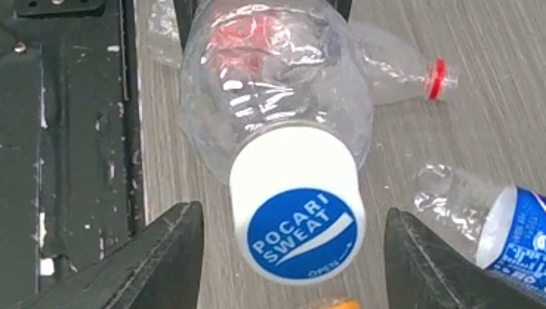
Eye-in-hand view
Input: how far away is pixel <320, 0> from the camera in this shot
a: 206 mm
b: 321 mm
Output: a
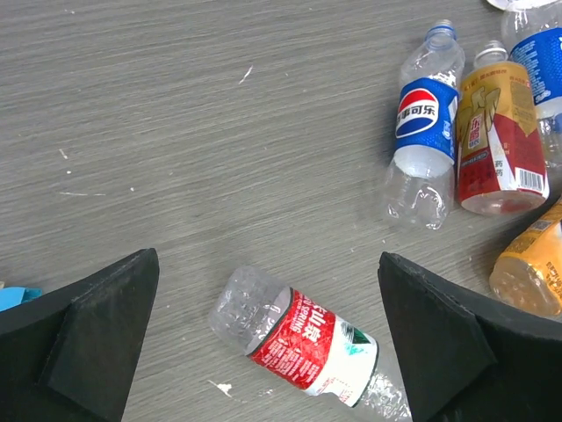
Input: how far away is pixel <61, 283> from the camera in this shot
a: 1012 mm
b: 558 mm
c: 169 mm
d: 307 mm
Output: d
